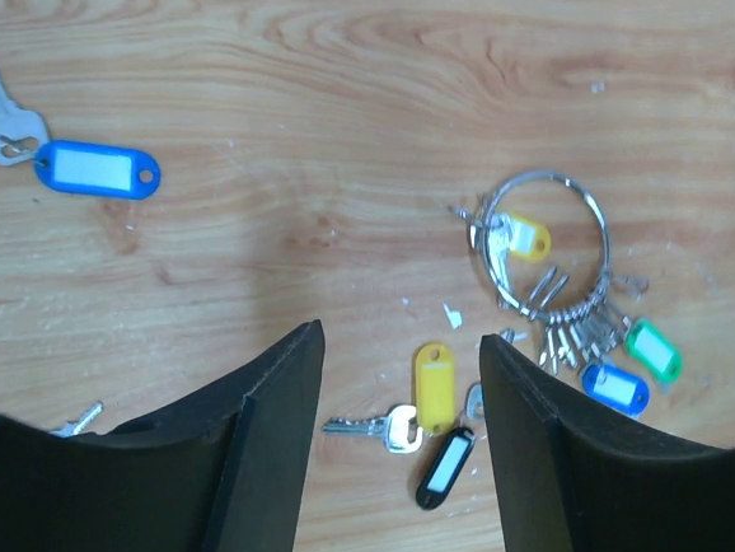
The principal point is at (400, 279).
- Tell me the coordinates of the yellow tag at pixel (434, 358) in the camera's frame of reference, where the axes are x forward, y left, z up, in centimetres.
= (26.5, -1.8, -4.2)
